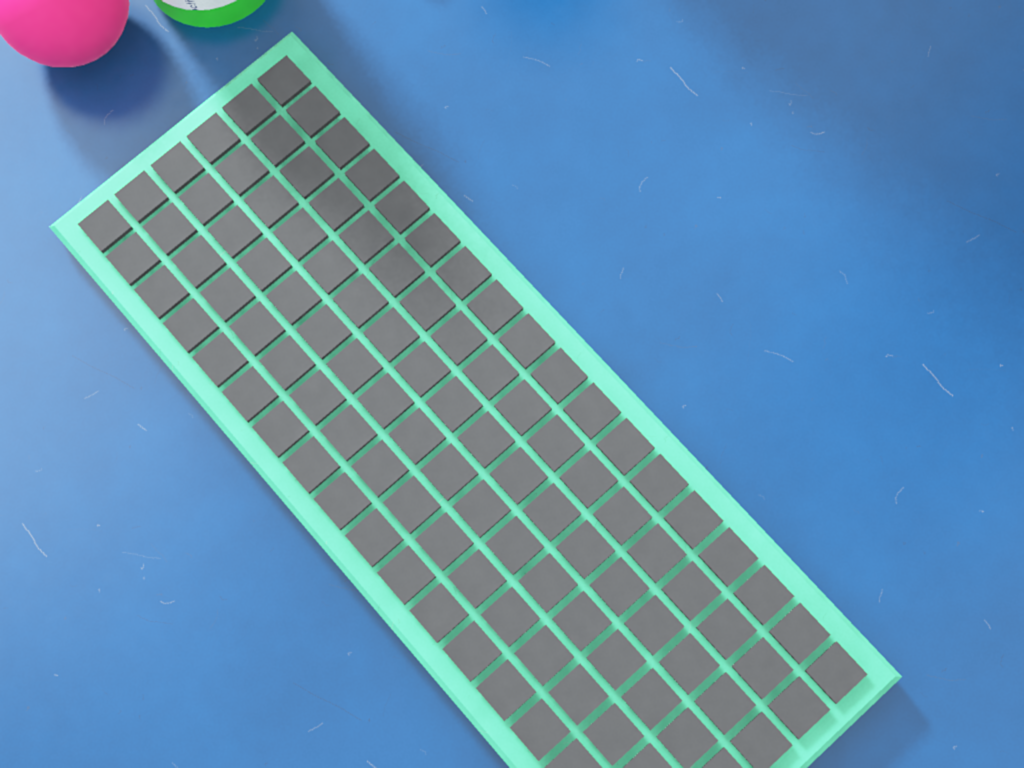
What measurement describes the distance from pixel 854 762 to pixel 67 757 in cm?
29.8

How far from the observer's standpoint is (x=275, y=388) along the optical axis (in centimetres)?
54.4

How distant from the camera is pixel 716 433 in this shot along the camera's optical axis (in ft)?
1.793

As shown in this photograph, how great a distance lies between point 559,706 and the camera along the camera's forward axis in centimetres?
51.0

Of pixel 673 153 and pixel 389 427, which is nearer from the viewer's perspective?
pixel 389 427

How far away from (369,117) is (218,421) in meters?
0.140

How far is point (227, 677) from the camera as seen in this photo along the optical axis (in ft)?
1.745

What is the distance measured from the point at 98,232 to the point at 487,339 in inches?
6.51

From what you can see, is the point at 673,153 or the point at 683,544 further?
the point at 673,153

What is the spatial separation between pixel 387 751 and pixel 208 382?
0.523 ft

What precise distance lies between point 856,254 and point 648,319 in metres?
0.089

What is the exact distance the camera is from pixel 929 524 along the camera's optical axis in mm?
534

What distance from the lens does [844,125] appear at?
57.6cm

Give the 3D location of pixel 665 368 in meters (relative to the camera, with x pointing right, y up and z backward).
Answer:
(0.062, 0.006, -0.554)

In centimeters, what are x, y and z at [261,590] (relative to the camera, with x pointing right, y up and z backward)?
(-9.8, -8.1, -53.9)

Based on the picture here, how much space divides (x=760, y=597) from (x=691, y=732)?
56 millimetres

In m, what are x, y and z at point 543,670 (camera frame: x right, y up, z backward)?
(0.012, -0.106, -0.511)

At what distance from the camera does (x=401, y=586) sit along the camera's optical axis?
520mm

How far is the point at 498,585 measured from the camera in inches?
20.43

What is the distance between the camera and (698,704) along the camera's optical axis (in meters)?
0.505
